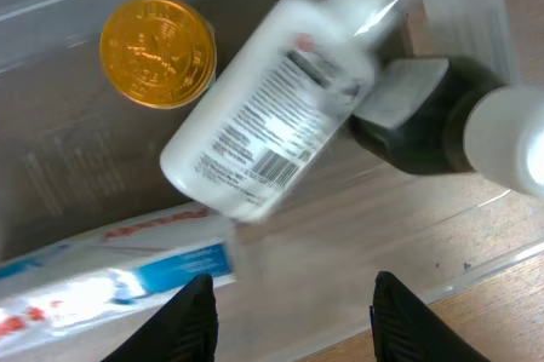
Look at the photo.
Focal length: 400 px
Input: If you cut the photo vertically between the gold embossed cap at (158, 49) and the white bottle at (295, 81), would the white bottle at (295, 81) be on the left-hand piece? Return JSON.
Output: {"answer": "no"}
Input: Moving a pointer leftward across the image, is the gold embossed cap at (158, 49) reached after the white bottle at (295, 81)? Return JSON.
Output: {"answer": "yes"}
